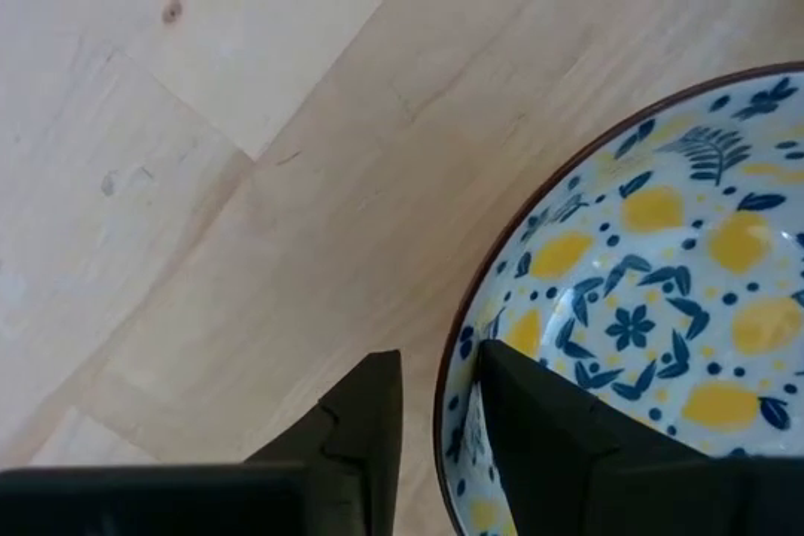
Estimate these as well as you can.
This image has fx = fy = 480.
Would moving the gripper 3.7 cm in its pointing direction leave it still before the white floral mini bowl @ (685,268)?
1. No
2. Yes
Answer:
1
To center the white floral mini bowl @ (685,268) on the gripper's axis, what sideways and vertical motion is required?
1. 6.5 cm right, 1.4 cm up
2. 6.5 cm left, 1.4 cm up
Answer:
1
